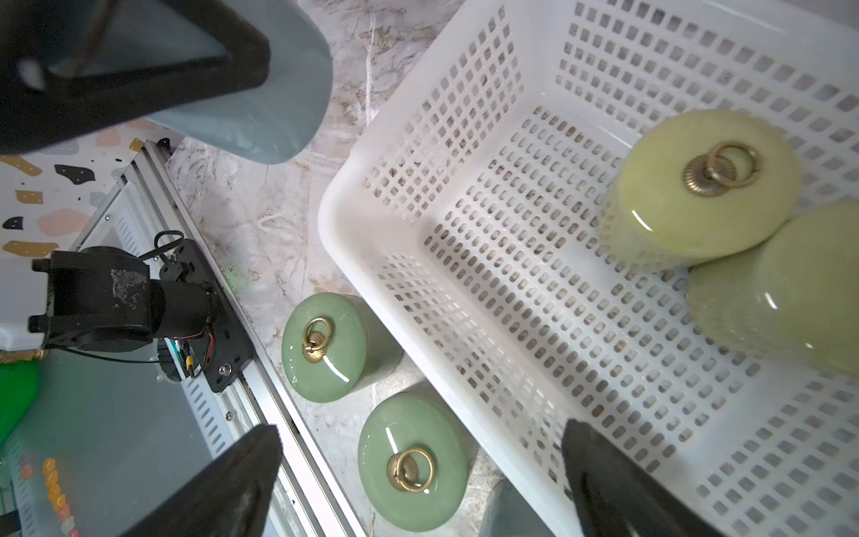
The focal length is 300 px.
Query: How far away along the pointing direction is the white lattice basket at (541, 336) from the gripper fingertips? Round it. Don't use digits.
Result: fifteen centimetres
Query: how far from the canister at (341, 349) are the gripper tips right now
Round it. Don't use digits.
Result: fourteen centimetres
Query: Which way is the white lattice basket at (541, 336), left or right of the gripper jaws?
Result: right
